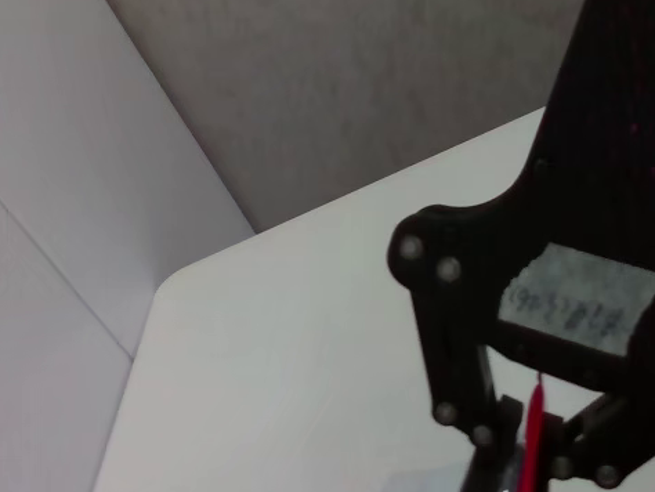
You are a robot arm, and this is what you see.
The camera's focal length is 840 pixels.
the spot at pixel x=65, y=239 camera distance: 24.5 in.
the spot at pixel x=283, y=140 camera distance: 36.2 in.
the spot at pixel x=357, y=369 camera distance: 19.8 in.
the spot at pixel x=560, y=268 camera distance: 5.3 in.
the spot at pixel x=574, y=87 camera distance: 5.0 in.
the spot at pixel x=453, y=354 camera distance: 5.7 in.
